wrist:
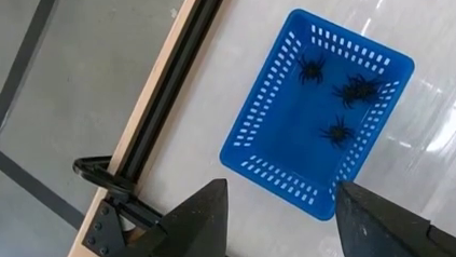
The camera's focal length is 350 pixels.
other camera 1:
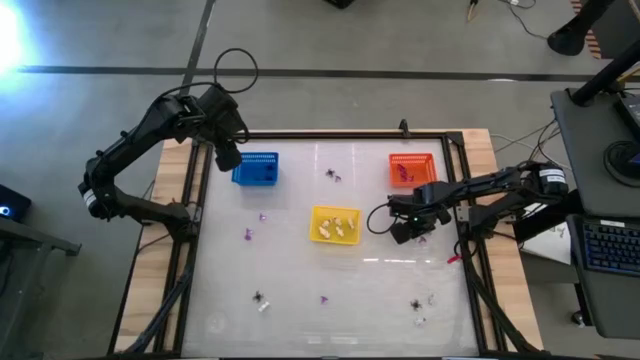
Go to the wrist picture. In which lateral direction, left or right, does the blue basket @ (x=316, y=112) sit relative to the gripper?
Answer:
From what I can see, right.
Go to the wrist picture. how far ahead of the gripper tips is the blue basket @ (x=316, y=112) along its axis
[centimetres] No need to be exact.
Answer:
The blue basket @ (x=316, y=112) is 24 cm ahead.
